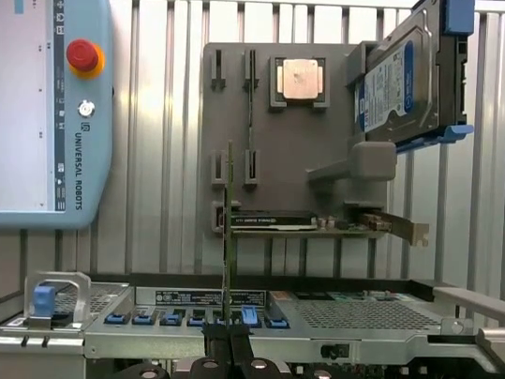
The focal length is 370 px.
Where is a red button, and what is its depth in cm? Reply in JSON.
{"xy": [81, 55], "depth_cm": 35.6}
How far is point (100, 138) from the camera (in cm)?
38.0
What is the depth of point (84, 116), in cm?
37.9
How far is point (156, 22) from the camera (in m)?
0.415
